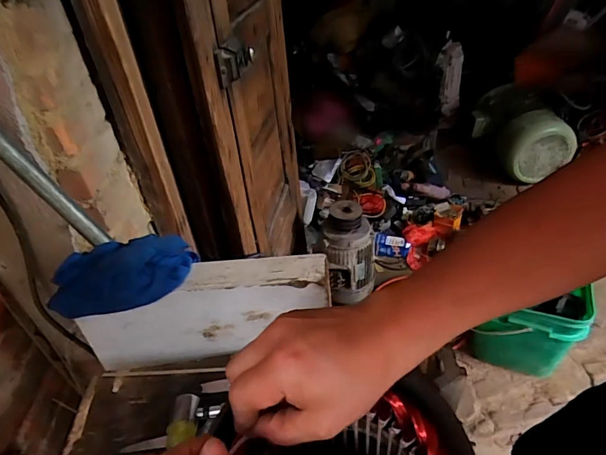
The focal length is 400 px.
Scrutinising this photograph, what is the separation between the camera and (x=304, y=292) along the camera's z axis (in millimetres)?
534

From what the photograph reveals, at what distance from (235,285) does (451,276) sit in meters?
0.318

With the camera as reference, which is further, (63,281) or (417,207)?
(417,207)

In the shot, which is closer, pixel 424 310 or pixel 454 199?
pixel 424 310

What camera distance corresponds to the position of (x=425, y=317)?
26.3 cm

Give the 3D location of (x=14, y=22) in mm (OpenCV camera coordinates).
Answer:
(-292, -208, 418)

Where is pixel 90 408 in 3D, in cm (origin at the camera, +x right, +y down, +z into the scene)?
(-26.7, 22.7, 51.3)

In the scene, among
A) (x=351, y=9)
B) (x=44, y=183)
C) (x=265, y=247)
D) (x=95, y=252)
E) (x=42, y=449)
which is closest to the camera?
(x=44, y=183)

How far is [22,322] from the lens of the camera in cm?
63.5

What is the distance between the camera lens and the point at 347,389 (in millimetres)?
239

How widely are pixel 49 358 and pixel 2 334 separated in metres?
0.121

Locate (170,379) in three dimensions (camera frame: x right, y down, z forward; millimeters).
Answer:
(-176, 202, 540)

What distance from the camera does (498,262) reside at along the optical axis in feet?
0.905

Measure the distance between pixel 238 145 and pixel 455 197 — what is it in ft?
3.495

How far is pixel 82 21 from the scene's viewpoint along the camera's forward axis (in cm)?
52.6

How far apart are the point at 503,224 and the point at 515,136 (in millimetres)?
1382

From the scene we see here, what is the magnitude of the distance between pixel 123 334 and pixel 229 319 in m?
0.144

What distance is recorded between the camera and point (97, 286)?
49.9 cm

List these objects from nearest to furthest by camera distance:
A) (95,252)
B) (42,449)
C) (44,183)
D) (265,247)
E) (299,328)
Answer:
(299,328) → (44,183) → (95,252) → (42,449) → (265,247)

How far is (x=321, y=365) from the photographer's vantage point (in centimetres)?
23.6

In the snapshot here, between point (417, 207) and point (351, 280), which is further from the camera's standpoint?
point (417, 207)

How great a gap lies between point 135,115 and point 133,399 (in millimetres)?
413

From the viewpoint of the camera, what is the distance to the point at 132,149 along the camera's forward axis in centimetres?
66.7
